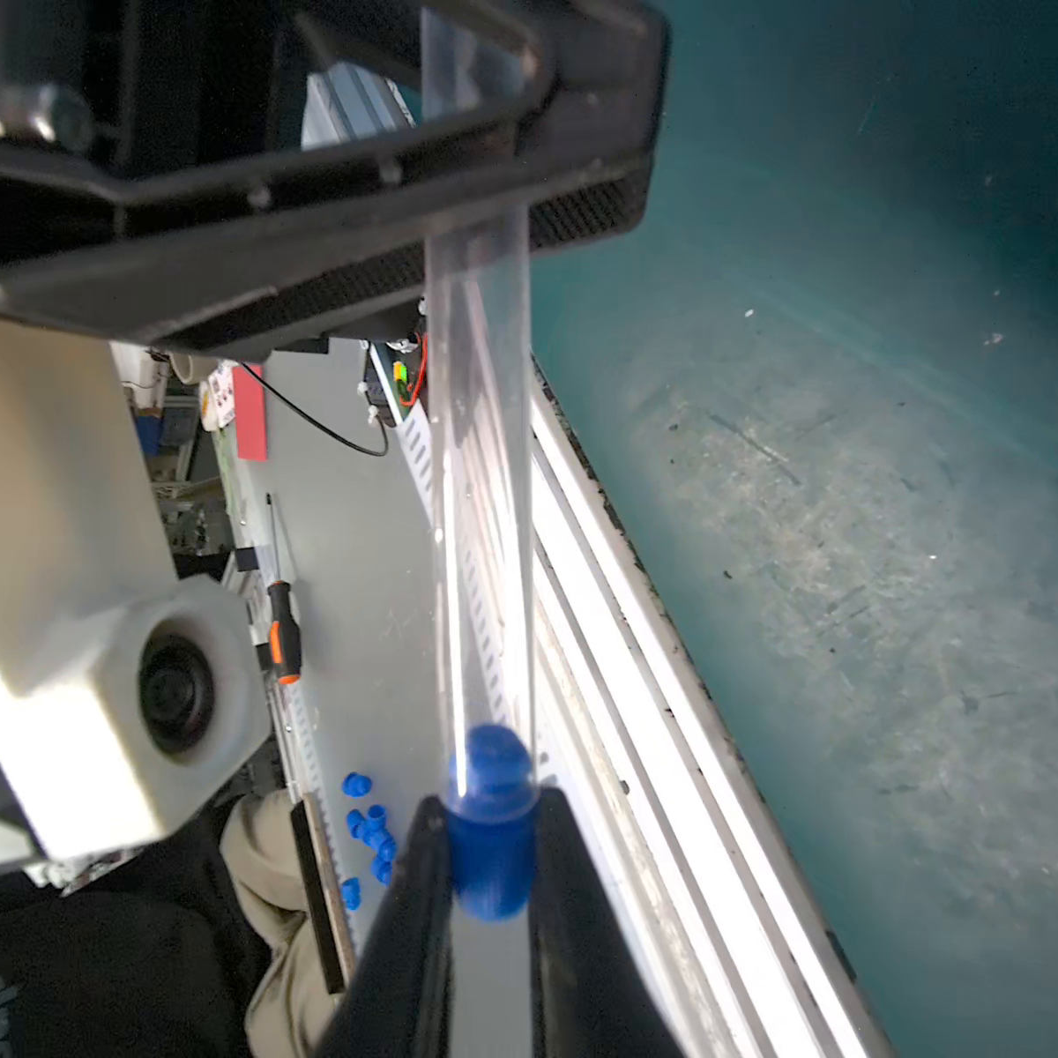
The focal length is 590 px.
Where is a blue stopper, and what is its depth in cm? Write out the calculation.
Pixel: (503, 835)
Opposite edges: (449, 822), (533, 822)
Apparent span = 533 - 449 = 84 px
Physical span ≈ 1.2 cm
Depth = focal length · physical span / apparent span = 590 · 1.2 / 84 = 8.4 cm
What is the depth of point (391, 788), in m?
0.47
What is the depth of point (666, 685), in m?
0.26
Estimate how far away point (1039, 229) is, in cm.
15.6
